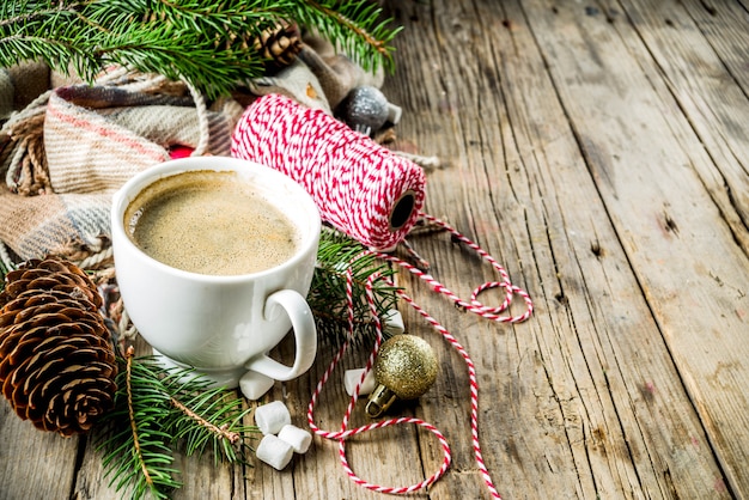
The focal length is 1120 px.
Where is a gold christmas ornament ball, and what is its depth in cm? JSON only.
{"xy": [406, 366], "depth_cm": 49.4}
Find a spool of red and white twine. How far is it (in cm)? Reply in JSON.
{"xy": [376, 224], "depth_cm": 55.6}
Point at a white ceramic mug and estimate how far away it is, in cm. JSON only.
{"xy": [217, 300], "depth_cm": 44.4}
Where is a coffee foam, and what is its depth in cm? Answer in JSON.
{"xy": [211, 225], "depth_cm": 48.4}
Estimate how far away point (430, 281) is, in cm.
57.0
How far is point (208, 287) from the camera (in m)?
0.439
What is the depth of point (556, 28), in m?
0.862
